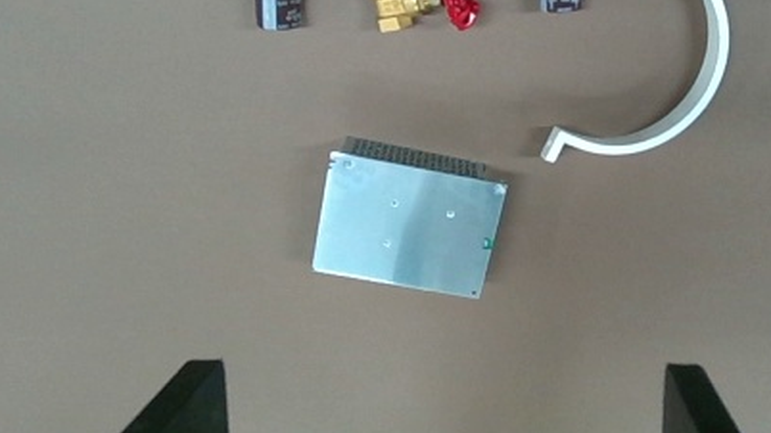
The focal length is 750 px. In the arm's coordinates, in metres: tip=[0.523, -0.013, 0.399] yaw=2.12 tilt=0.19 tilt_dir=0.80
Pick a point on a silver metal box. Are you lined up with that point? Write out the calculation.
Silver metal box: at (411, 219)
Spot straight below the gripper: (450, 62)
Error right in the image ≈ -0.033 m
Error up in the image ≈ -0.110 m
Image right, in the arm's axes = (cos(yaw), sin(yaw)) = (cos(2.12), sin(2.12)) = (-0.522, 0.853)
Image up, in the arm's axes = (-sin(yaw), cos(yaw)) = (-0.853, -0.522)
Move = error right * image right + error up * image up = -0.033 * (-0.522, 0.853) + (-0.110) * (-0.853, -0.522) = (0.111, 0.029) m
Goal = tip + move = (0.523, -0.013) + (0.111, 0.029) = (0.634, 0.016) m
Distance to move = sqrt(0.111^2 + 0.029^2) = 0.115 m
Lined up (within 0.02 m)? 0.115 >= 0.02, so no
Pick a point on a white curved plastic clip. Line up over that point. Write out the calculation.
White curved plastic clip: at (687, 110)
Spot straight below the gripper: (450, 62)
Error right in the image ≈ 0.175 m
Error up in the image ≈ -0.038 m
Image right, in the arm's axes = (cos(yaw), sin(yaw)) = (cos(2.12), sin(2.12)) = (-0.522, 0.853)
Image up, in the arm's axes = (-sin(yaw), cos(yaw)) = (-0.853, -0.522)
Move = error right * image right + error up * image up = 0.175 * (-0.522, 0.853) + (-0.038) * (-0.853, -0.522) = (-0.059, 0.169) m
Goal = tip + move = (0.523, -0.013) + (-0.059, 0.169) = (0.464, 0.156) m
Distance to move = sqrt((-0.059)^2 + 0.169^2) = 0.179 m
Lined up before the move (within 0.02 m)? 0.179 >= 0.02, so no
